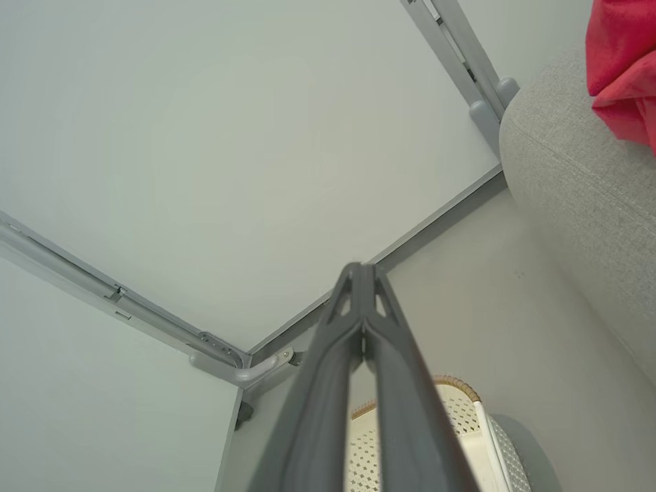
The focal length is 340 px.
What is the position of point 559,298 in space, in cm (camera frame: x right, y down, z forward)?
(39.0, 9.0, 53.6)

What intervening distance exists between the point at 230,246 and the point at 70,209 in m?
0.371

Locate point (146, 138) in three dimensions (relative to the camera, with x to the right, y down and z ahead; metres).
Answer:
(-0.380, -0.226, 0.724)

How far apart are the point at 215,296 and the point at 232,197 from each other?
1.053 feet

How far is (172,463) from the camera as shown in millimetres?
738

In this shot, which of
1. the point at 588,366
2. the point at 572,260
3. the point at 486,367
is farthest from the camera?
the point at 486,367

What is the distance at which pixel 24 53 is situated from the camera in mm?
628

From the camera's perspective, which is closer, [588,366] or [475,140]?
[588,366]

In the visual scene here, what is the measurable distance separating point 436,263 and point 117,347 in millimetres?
782

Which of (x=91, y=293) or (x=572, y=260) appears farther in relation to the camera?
(x=91, y=293)

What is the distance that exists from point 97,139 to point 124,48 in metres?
0.199

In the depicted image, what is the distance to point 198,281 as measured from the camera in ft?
3.077

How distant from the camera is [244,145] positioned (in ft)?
2.418

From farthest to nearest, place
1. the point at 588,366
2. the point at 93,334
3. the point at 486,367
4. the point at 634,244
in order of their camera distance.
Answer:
the point at 93,334 → the point at 486,367 → the point at 588,366 → the point at 634,244

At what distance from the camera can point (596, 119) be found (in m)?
0.263

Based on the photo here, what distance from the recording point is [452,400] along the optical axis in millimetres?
444

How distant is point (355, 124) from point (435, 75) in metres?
0.187

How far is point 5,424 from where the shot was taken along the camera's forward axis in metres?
0.581

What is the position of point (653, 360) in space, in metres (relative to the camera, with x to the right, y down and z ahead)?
(0.251, 0.089, 0.234)

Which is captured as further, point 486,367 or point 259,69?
point 259,69

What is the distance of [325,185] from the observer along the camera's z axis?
786 millimetres

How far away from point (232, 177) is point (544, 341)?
2.278 ft

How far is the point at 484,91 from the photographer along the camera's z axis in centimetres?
66.6
